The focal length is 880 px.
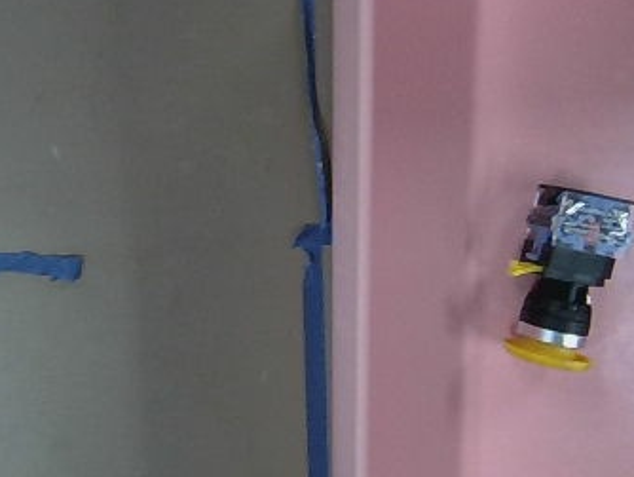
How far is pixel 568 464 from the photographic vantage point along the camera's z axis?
0.433 m

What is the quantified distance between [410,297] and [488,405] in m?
0.066

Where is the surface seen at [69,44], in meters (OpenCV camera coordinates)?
(-0.104, -0.081, 0.363)

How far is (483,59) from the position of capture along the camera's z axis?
39.0 centimetres

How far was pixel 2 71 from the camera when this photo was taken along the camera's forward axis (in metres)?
0.361

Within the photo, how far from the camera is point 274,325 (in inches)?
15.76

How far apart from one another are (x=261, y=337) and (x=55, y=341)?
0.093 m

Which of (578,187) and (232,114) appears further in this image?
(578,187)

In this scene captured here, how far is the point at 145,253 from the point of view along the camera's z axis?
0.385 meters

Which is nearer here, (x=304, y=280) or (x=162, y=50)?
(x=162, y=50)

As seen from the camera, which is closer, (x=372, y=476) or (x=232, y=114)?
(x=232, y=114)

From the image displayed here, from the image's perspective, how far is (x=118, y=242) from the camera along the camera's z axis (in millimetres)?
382

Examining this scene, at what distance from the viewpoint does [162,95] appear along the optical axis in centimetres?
37.3

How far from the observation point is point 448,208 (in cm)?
40.0

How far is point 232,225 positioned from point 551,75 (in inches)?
6.00

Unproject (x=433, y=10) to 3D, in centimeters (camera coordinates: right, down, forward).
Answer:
(4.9, -9.6, 38.2)

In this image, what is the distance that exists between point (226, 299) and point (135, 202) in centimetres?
6.0

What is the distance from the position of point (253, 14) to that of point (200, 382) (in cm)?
16.5

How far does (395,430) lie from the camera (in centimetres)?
41.6

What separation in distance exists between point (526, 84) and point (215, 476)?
0.226m

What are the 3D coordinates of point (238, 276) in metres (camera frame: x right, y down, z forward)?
(-0.035, 0.017, 0.394)
